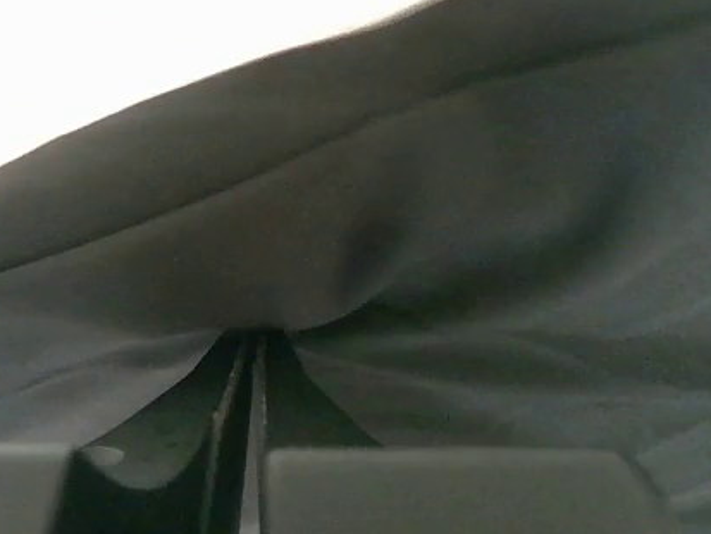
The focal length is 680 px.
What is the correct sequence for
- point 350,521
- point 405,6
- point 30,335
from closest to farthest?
point 350,521 → point 405,6 → point 30,335

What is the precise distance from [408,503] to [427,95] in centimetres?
8.8

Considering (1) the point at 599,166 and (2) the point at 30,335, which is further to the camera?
(2) the point at 30,335

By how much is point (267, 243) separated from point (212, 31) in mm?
42

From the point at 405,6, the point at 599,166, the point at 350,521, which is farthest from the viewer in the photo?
the point at 599,166

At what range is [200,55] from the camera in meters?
0.10

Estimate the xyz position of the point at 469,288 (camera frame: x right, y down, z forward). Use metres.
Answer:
(0.022, 0.004, 0.133)

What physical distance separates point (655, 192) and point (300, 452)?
0.10 meters

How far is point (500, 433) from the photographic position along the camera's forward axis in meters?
0.15

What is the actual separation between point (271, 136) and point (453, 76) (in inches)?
1.23

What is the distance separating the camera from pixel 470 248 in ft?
0.41

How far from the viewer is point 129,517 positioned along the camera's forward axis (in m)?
0.04

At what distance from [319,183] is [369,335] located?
0.128 ft

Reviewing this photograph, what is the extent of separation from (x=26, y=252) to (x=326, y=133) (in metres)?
0.07

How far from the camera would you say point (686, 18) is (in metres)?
0.10

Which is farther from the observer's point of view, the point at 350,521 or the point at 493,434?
the point at 493,434

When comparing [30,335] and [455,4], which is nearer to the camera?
[455,4]

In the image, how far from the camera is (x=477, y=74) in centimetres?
11.0

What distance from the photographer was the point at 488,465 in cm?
3.5

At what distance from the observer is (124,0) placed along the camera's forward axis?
9.1 cm

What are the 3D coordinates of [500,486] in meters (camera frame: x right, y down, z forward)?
(0.007, 0.011, 0.034)

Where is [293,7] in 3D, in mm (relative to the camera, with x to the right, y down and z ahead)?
(-9, -37, 95)

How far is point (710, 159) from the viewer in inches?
4.52
